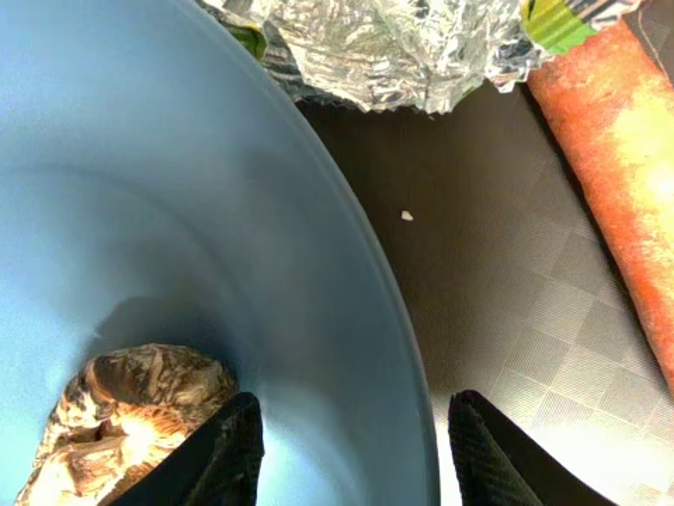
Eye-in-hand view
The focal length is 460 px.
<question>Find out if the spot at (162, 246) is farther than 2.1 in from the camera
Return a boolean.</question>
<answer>True</answer>
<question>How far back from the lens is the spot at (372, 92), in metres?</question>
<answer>0.094 m.</answer>
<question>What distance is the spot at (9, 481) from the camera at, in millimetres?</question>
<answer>134 mm.</answer>
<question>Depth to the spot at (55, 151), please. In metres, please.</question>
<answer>0.112 m.</answer>
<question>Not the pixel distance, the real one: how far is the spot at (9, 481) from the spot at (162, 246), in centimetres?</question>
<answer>8.7 cm.</answer>
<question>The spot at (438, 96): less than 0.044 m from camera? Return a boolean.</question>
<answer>False</answer>
